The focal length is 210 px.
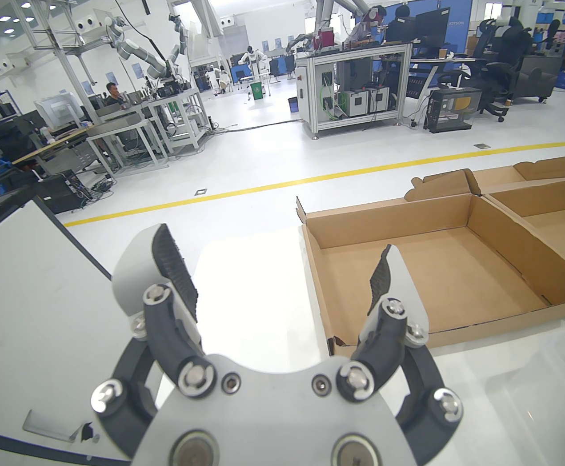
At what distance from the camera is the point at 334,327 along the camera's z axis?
0.793ft

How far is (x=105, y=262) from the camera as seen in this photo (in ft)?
5.301

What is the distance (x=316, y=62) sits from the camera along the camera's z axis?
2.396 metres

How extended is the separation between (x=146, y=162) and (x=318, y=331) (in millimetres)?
3940

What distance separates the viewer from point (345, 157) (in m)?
2.340

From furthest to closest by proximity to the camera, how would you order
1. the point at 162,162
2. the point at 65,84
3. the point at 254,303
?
the point at 65,84
the point at 162,162
the point at 254,303

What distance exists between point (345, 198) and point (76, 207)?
3.115m

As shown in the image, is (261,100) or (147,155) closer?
(147,155)

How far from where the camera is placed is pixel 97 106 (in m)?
3.259

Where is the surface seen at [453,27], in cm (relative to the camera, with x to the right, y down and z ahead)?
(263.8, -316.5, 298.6)

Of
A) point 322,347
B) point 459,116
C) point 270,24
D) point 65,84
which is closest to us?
point 322,347

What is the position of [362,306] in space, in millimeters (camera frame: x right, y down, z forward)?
(119, 108, 316)

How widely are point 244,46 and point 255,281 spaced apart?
751.2cm

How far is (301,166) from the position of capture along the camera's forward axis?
7.656 ft

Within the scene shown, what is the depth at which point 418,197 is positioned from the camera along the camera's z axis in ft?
1.770

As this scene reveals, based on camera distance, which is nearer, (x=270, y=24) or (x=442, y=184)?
(x=442, y=184)

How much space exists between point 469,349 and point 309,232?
27.3 cm

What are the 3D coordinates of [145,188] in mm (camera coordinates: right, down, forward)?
(-1730, -558, 2577)

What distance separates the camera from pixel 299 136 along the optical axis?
308.0cm

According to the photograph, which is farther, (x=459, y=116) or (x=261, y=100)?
(x=261, y=100)

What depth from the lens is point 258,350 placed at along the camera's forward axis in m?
0.295

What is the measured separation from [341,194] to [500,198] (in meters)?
1.480

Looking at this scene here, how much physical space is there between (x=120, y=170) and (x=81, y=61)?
1.993 m
